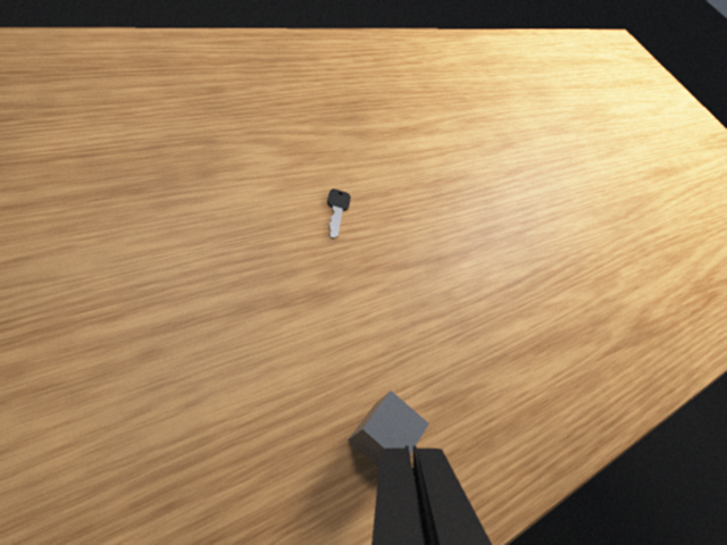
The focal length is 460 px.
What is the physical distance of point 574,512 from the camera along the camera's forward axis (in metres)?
1.08

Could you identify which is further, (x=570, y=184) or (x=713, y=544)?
(x=713, y=544)

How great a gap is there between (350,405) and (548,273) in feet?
0.79

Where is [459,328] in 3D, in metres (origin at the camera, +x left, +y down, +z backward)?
(-0.077, 0.045, -0.370)

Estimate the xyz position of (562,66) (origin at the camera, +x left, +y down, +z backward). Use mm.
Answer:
(-293, -303, -674)

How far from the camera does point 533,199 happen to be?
48.8 centimetres

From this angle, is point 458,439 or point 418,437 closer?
point 418,437

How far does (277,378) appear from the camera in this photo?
0.993 feet

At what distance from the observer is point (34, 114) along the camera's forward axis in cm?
34.9

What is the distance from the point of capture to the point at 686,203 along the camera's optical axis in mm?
583

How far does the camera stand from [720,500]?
1228 mm

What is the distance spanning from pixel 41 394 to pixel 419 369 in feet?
0.78

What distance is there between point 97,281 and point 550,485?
1.113ft

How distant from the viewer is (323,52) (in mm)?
505

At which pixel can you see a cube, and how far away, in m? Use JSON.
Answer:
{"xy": [387, 428], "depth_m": 0.276}

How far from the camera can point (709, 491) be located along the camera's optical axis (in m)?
1.23

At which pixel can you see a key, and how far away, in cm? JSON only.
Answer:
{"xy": [337, 209], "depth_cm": 39.1}

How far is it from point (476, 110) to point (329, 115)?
0.19 meters

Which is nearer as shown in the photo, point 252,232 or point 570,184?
point 252,232
